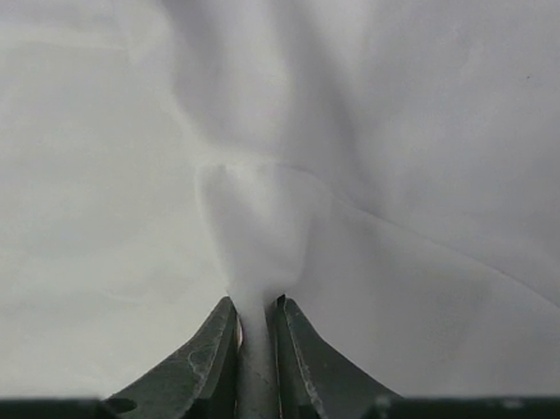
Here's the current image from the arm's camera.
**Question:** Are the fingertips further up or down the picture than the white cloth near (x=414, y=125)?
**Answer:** down

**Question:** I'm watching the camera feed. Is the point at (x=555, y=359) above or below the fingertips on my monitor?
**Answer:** below

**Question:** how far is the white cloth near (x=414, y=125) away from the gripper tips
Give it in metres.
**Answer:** 0.082

